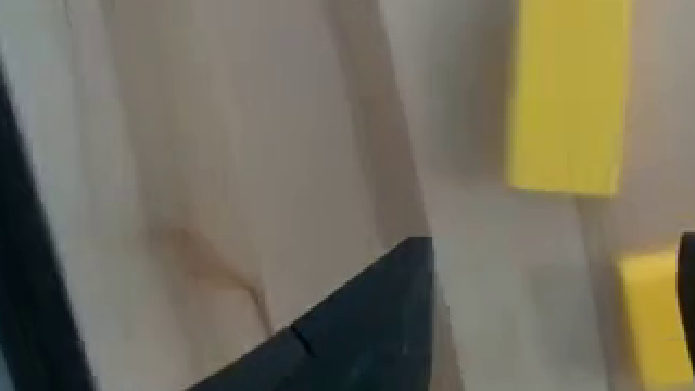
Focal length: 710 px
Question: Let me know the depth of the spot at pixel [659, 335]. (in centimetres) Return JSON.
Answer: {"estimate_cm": 15.0}

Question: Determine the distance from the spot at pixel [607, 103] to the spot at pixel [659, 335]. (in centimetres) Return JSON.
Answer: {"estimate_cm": 5.4}

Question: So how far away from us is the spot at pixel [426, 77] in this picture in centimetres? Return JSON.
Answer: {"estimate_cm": 16.3}

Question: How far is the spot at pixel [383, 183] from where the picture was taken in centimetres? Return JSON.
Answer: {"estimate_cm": 17.1}

